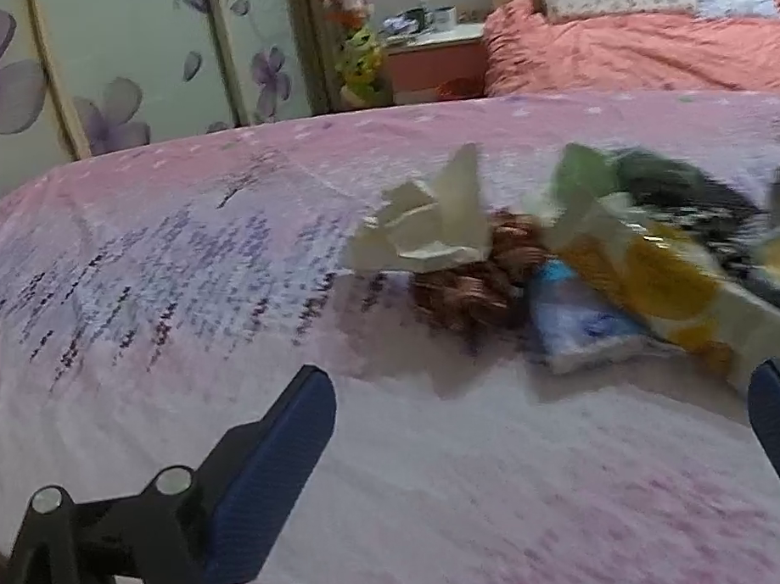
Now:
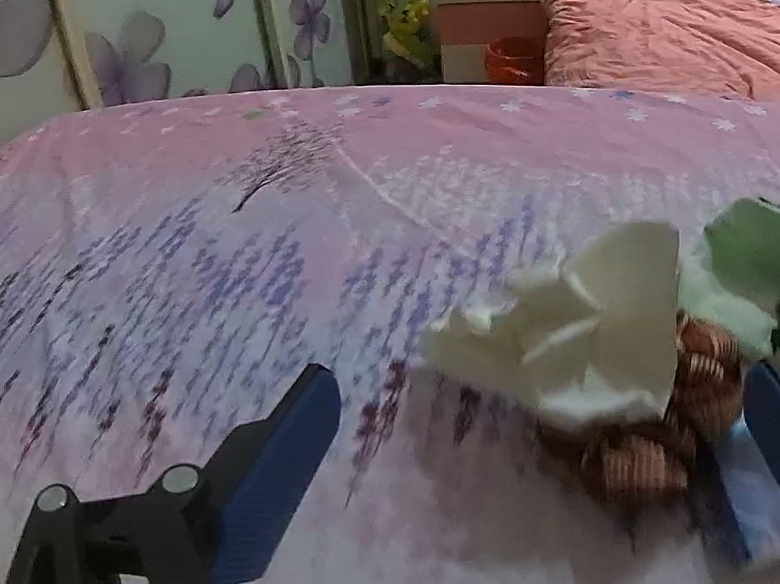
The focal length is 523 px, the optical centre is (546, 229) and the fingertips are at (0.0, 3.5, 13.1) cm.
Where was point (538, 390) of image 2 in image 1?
[400, 250]
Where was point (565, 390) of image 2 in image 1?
[416, 250]
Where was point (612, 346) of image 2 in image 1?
[450, 225]
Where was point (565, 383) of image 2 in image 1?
[418, 247]
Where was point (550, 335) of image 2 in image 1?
[403, 214]
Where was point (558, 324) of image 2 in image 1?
[410, 209]
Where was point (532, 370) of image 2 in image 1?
[392, 236]
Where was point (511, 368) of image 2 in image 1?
[387, 243]
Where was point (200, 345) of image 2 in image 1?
[196, 286]
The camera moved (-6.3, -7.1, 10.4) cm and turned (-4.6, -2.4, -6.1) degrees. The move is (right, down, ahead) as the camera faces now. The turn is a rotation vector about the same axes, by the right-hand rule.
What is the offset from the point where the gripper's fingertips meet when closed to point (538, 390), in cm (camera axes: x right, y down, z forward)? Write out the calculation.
In image 1: (400, 250)
Lens distortion: small
Corrected for the turn = (400, 250) rotated by (4.6, 2.4, 6.1) degrees = (424, 194)
Parallax in y = 194 - 390 = -196 px
Pixels from centre = 194 - 229 = -35 px
Depth = (focal length · move down - pixels from centre · move ahead) / parallax = (523 · (-7.1) - (-35) · 10.4) / (-196) = (-3713.3 - (-364)) / (-196) = -3349.3 / (-196) = 17.1 cm
Right of the camera = (x - centre x) · depth / focal length = (538 - 546) · 17.1 / 523 = -0.3 cm
Down from the camera = (y - centre y) · depth / focal length = (390 - 229) · 17.1 / 523 = 5.3 cm
From the fingertips = (right, down, depth) - fingertips = (-0.3, 5.3, 17.1) - (0.0, 3.5, 13.1) = (-0.3, 1.8, 4.0) cm
Between the fingers? no
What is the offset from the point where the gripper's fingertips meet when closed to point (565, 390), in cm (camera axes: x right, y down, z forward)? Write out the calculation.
In image 1: (416, 250)
Lens distortion: small
Corrected for the turn = (416, 250) rotated by (4.6, 2.4, 6.1) degrees = (440, 195)
Parallax in y = 195 - 390 = -195 px
Pixels from centre = 195 - 229 = -34 px
Depth = (focal length · move down - pixels from centre · move ahead) / parallax = (523 · (-7.1) - (-34) · 10.4) / (-195) = (-3713.3 - (-353.6)) / (-195) = -3359.7 / (-195) = 17.2 cm
Right of the camera ≈ 0.7 cm
Down from the camera ≈ 5.5 cm
From the fingertips = (right, down, depth) - fingertips = (0.7, 5.5, 17.2) - (0.0, 3.5, 13.1) = (0.7, 2.0, 4.1) cm
Between the fingers? no
